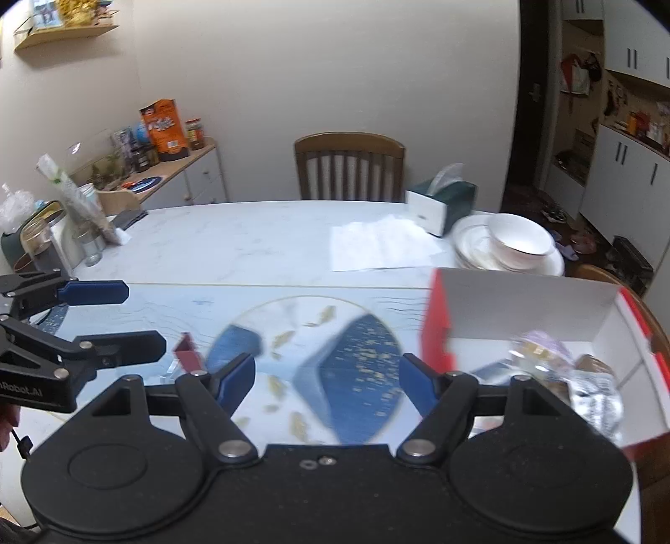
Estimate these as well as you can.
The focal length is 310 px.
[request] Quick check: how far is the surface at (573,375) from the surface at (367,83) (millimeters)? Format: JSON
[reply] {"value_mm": 1171}
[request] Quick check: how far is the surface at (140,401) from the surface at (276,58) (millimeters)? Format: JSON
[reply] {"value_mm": 1297}
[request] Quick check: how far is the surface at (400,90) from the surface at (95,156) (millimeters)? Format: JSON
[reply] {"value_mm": 1160}
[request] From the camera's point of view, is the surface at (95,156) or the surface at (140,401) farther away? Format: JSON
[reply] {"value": "surface at (95,156)"}
